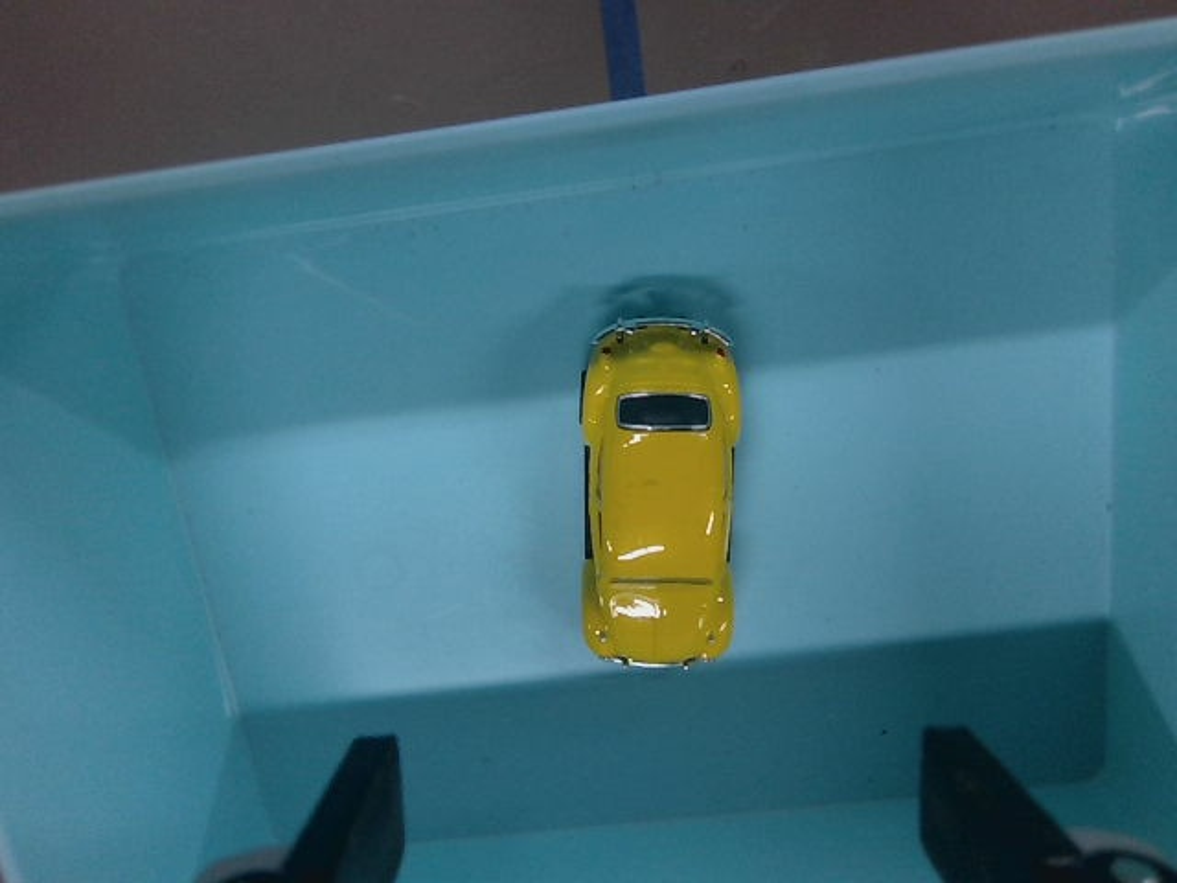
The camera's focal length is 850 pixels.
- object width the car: 41 mm
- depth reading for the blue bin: 273 mm
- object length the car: 101 mm
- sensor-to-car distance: 233 mm
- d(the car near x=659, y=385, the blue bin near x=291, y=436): 122 mm
